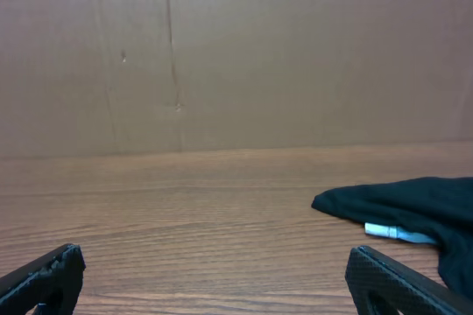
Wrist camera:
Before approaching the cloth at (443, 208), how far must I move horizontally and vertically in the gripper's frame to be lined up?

Go 27 cm right and 13 cm down.

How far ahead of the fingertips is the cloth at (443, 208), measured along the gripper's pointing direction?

I'd say 21 cm.

